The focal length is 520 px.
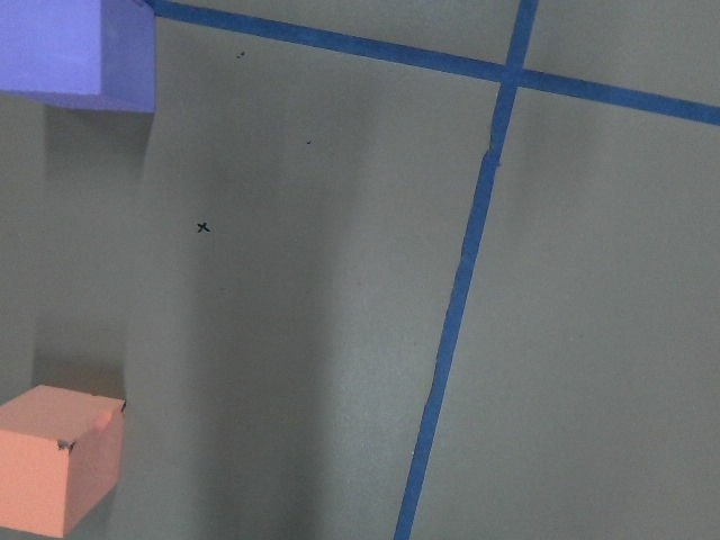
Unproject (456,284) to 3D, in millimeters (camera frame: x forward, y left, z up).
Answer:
(320, -58, -10)

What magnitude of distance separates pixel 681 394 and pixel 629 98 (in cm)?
18.3

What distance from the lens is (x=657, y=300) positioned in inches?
12.39

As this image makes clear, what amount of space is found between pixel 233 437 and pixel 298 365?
0.220 ft

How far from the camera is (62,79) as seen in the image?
0.26 meters

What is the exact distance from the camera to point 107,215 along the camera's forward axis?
327mm

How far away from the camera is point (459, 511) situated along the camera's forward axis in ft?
1.12

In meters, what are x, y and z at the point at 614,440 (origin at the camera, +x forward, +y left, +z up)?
(0.329, -0.160, -0.109)

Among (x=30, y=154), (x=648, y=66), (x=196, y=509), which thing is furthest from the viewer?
(x=196, y=509)

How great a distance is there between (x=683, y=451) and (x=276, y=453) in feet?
0.85

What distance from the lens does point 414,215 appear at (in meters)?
0.32

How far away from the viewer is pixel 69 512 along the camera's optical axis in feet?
0.96

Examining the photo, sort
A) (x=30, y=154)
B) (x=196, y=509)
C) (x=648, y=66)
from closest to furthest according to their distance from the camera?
(x=648, y=66) → (x=30, y=154) → (x=196, y=509)

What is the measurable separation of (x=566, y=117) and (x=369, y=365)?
19.0 centimetres

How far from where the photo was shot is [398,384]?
1.088 ft

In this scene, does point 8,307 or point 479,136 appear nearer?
point 479,136

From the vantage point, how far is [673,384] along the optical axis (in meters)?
0.32

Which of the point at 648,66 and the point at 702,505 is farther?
the point at 702,505

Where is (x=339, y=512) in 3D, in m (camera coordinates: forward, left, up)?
(0.347, 0.015, -0.163)

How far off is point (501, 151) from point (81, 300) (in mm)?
280

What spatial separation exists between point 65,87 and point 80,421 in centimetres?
19.0

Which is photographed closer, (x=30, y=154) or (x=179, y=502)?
(x=30, y=154)

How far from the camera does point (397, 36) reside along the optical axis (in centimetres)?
30.2
